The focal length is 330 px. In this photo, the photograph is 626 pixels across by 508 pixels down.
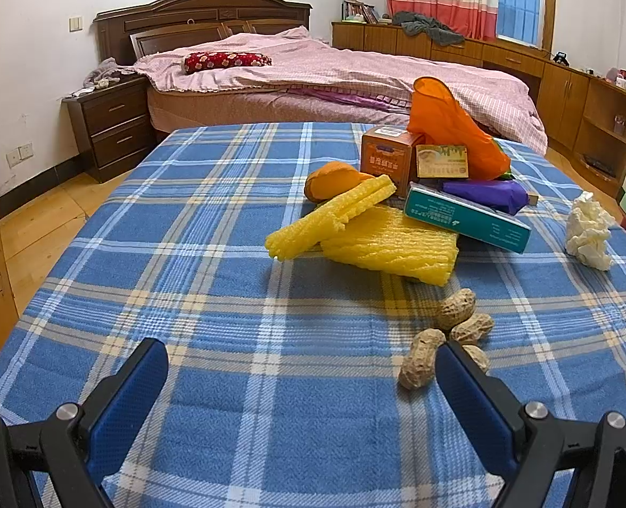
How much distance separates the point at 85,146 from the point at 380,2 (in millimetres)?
3333

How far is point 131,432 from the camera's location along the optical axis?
7.3 cm

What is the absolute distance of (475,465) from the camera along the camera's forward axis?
102 mm

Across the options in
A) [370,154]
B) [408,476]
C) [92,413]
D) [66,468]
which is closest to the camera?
[66,468]

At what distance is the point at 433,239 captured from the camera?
18.5 centimetres

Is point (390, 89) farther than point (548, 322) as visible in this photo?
Yes

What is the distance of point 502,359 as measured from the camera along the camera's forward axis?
143 mm

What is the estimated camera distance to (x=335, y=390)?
135mm

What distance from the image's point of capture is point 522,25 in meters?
2.211

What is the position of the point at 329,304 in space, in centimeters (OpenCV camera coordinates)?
(0.9, 2.7, 17.6)

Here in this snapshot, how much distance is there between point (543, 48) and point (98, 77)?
12.311ft

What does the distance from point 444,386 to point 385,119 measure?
0.929 meters

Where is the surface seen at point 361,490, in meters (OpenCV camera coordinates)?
(0.019, 0.089, 0.099)

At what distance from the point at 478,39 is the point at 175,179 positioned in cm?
339.5

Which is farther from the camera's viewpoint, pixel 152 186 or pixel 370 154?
pixel 152 186

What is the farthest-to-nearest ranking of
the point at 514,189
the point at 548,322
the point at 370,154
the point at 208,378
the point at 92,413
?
the point at 370,154 → the point at 514,189 → the point at 548,322 → the point at 208,378 → the point at 92,413

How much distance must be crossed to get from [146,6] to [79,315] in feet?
7.228

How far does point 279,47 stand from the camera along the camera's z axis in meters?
1.950

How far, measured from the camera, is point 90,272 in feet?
0.620

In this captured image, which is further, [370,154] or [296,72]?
[296,72]

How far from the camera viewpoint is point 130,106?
1.429m

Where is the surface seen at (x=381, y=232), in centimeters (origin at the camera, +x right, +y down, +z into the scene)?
(4.1, -1.3, 19.1)

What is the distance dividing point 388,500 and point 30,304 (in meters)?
0.239
